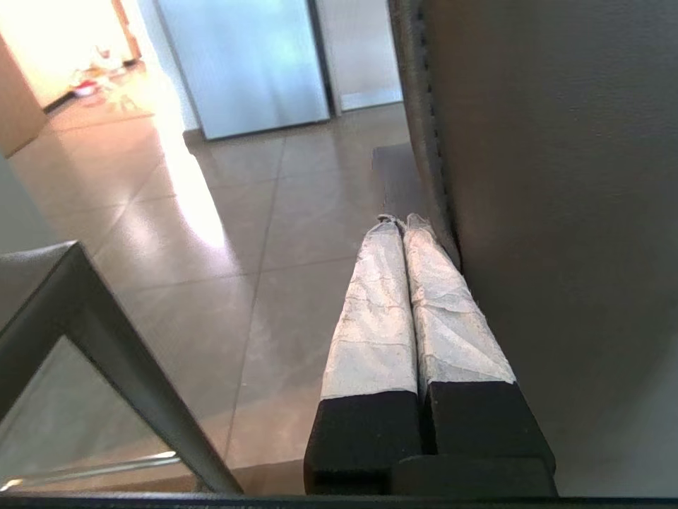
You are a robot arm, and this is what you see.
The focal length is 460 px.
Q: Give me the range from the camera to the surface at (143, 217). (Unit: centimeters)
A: 169.0
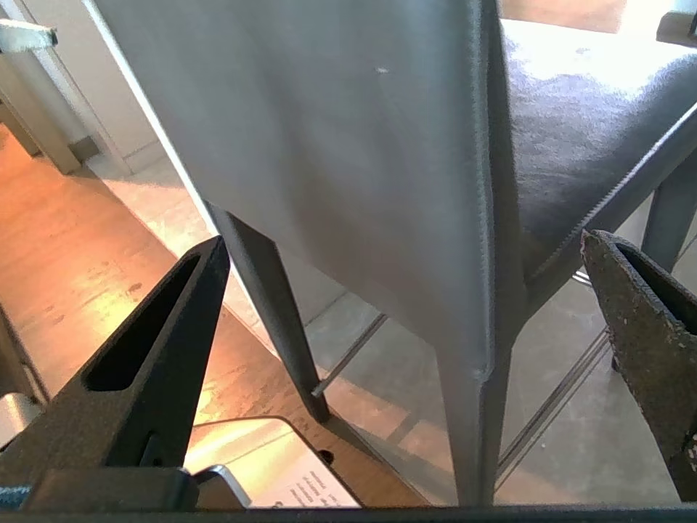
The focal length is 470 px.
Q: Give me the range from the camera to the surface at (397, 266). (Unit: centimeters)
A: 29.3
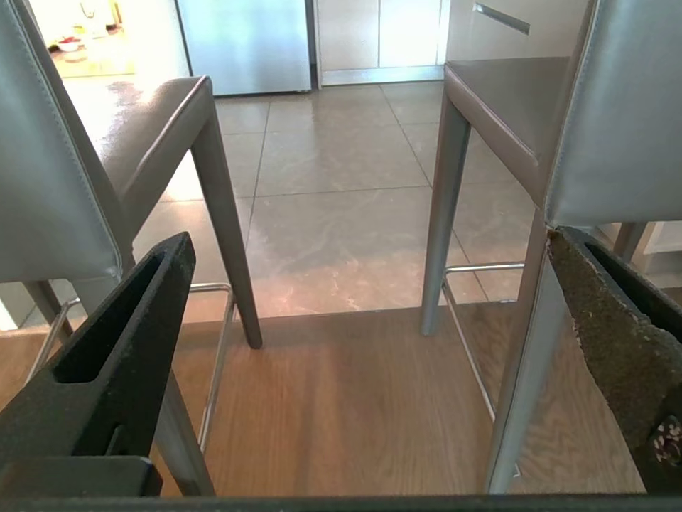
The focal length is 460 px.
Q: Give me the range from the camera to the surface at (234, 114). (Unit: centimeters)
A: 220.2
